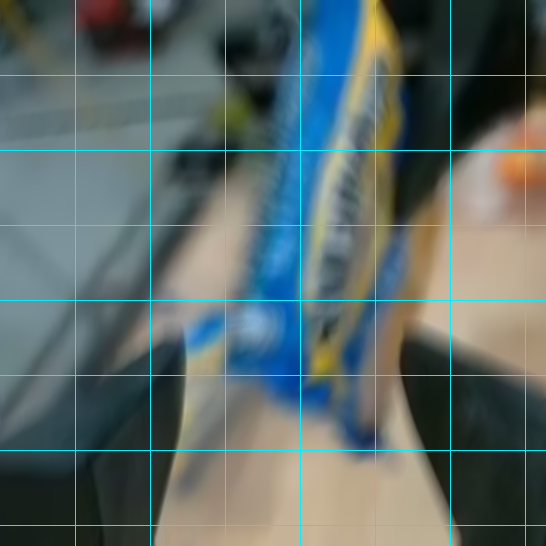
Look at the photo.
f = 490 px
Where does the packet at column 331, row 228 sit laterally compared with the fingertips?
right by 1.2 centimeters
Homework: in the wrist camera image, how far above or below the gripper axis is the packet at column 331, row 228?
up by 2.1 centimeters
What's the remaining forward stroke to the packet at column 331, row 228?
around 3.7 centimeters
